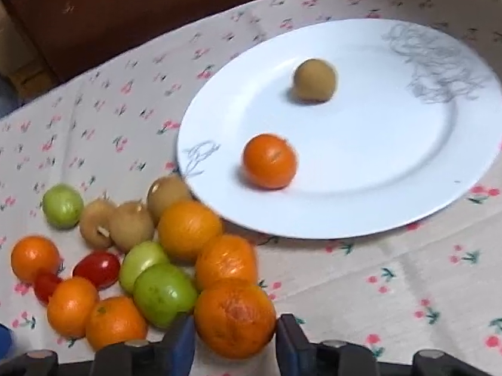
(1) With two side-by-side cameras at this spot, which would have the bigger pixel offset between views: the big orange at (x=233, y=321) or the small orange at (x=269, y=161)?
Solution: the big orange
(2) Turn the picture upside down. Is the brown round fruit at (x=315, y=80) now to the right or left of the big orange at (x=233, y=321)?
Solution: left
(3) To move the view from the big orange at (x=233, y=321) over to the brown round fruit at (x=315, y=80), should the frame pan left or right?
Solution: right
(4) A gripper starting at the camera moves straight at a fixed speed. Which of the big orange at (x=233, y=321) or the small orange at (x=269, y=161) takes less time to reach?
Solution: the big orange
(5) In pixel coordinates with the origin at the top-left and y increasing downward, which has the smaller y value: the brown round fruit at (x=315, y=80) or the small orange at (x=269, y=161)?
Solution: the brown round fruit
